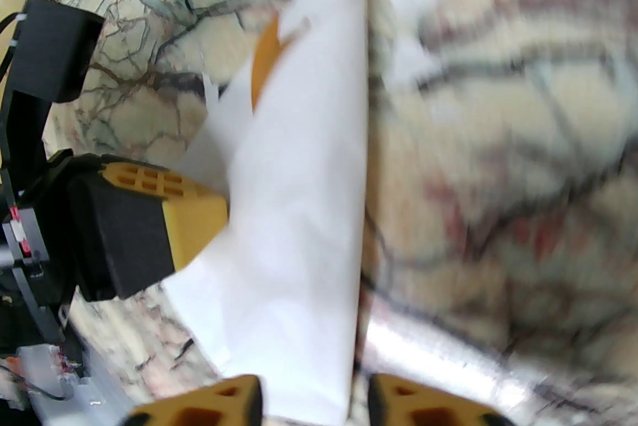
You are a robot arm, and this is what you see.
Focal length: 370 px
Is the end effector's horizontal position to the right of the napkin at (266, 300)?
yep
If the camera-carrying gripper advances 2 in, do the fingertips travel past the point even with the napkin at (266, 300)?
nope
